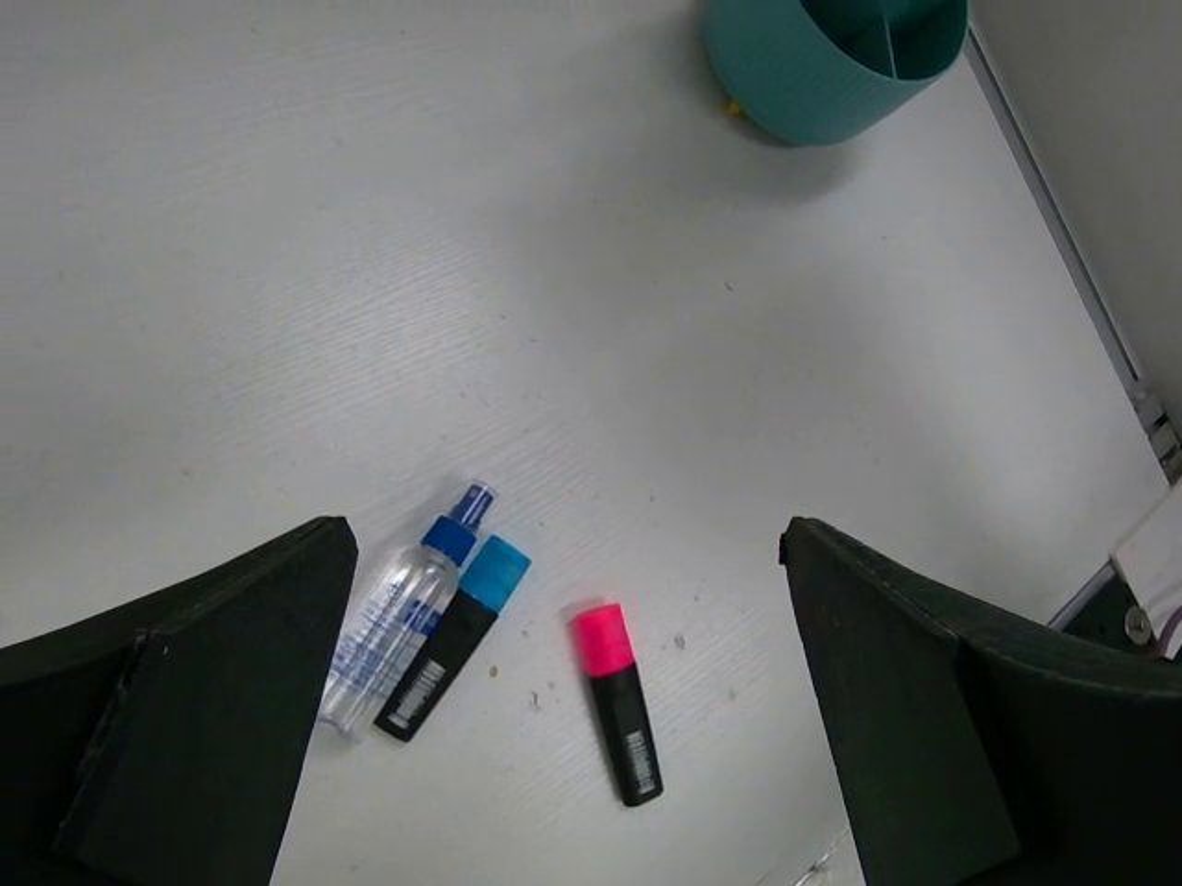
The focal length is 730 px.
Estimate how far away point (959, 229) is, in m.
0.552
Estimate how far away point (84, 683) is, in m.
0.072
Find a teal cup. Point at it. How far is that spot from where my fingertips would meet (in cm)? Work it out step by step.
Where the fingertips would meet: at (567, 532), depth ≈ 14.9 cm
Teal cup: at (815, 69), depth ≈ 40.5 cm
Ahead = object depth − fingertip depth = 40.5 − 14.9 = 25.6 cm
Right of the fingertips ≈ 13.0 cm
Down from the fingertips ≈ -23.3 cm
Straight-line distance = √(ahead² + right² + down²) = √(25.6² + 13.0² + (-23.3)²) = 37.0 cm
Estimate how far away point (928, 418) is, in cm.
51.2
